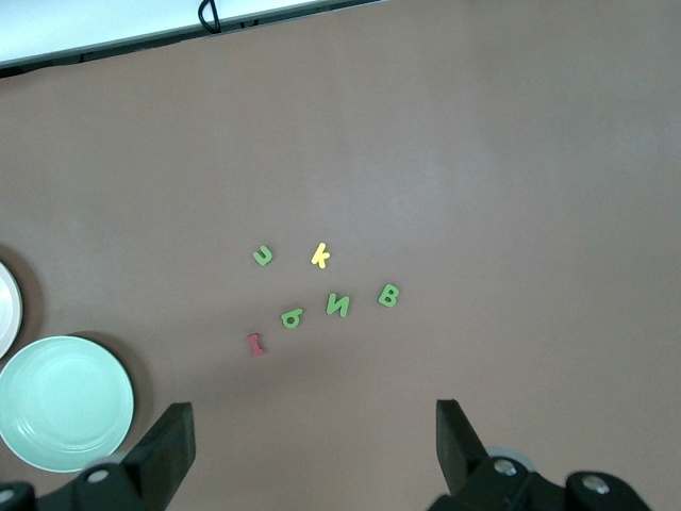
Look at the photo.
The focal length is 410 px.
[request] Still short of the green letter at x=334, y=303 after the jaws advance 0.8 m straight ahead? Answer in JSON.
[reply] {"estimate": false}
